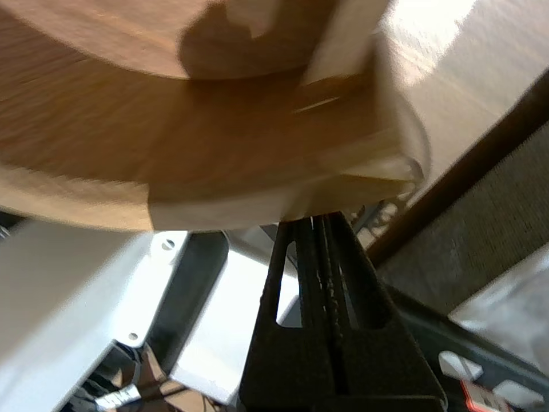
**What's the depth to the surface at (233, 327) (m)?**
0.269m

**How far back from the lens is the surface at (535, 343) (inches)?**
14.6in

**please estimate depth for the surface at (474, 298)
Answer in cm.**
46.2cm

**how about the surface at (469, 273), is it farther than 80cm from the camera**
No

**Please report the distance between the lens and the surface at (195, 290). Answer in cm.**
26.2cm

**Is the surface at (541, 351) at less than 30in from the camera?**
Yes

